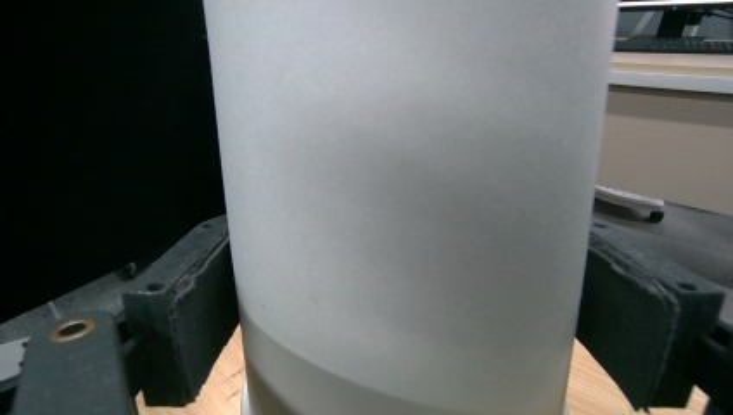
1. What's the camera's distance to the surface at column 676, row 204?
1) 176 cm
2) 94 cm
3) 50 cm
1
2. What's the camera's distance to the surface at column 618, row 61?
1) 122 cm
2) 441 cm
3) 232 cm
4) 64 cm
1
3. What's the camera's distance to the surface at column 611, row 182?
1) 131 cm
2) 276 cm
3) 62 cm
1
4. What's the camera's distance to the surface at column 690, row 26?
1) 287 cm
2) 565 cm
3) 1112 cm
4) 145 cm
4
5. What's the camera's distance to the surface at column 452, row 353?
1) 2 cm
2) 6 cm
3) 3 cm
2
6. What's the camera's distance to the surface at column 723, row 201?
1) 112 cm
2) 226 cm
3) 55 cm
4) 458 cm
1
7. Say the depth of the surface at column 699, row 166.
1) 71 cm
2) 112 cm
2
